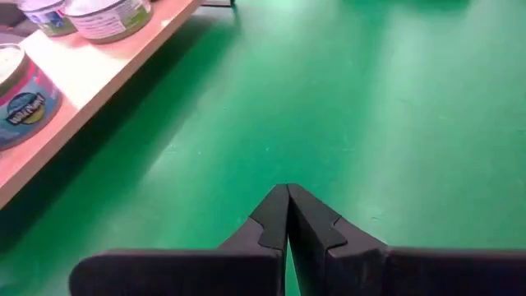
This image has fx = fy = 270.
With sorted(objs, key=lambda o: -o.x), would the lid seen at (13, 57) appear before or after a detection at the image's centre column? after
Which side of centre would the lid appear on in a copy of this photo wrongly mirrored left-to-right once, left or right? right
